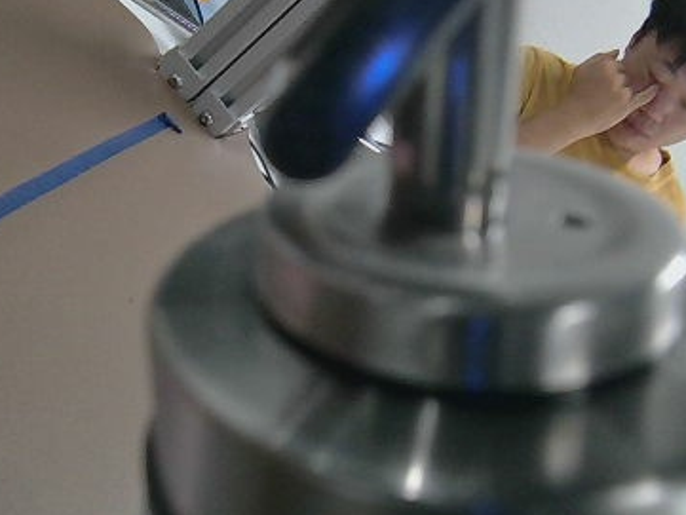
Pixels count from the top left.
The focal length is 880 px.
Along the camera's viewing axis, the person at pixel <548, 97> is 144 centimeters out.
Taking depth into account, the person at pixel <548, 97> and the spot at pixel <133, 358> are 115 centimeters apart.
The vector from the spot at pixel <160, 508> to the spot at pixel <71, 198> has a length of 27 centimeters.
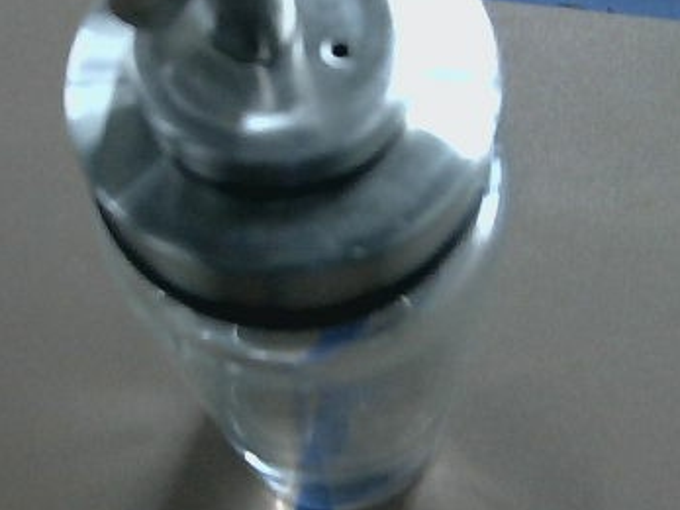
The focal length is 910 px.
Along the camera's viewing axis, the bottle at pixel <298, 222> is 10 centimeters out.
Taking depth into account, the spot at pixel <394, 63> and the bottle at pixel <298, 222> are 2 centimeters apart.
The vector from the spot at pixel <144, 65> to the spot at pixel <95, 450> has a length of 18 centimeters.
